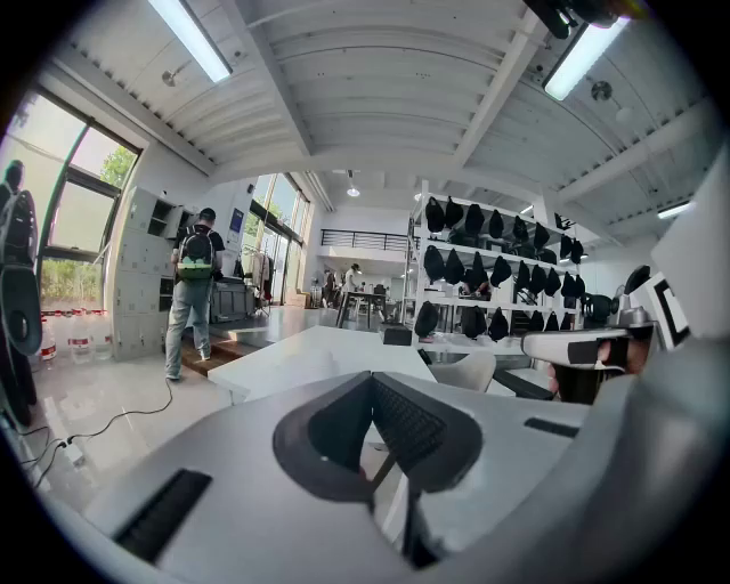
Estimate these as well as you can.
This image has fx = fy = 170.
the spot at pixel (486, 372) observed depth - 0.55 m.
the spot at pixel (497, 325)/the spot at pixel (272, 218) farther from lens - The spot at pixel (272, 218).
Distance (the spot at pixel (272, 218), the spot at pixel (497, 325)) - 4.95 m.
line length the spot at pixel (366, 341) to the spot at pixel (525, 248) - 1.73 m.
the spot at pixel (273, 329) behind the spot at pixel (366, 341) (depth) - 1.60 m.
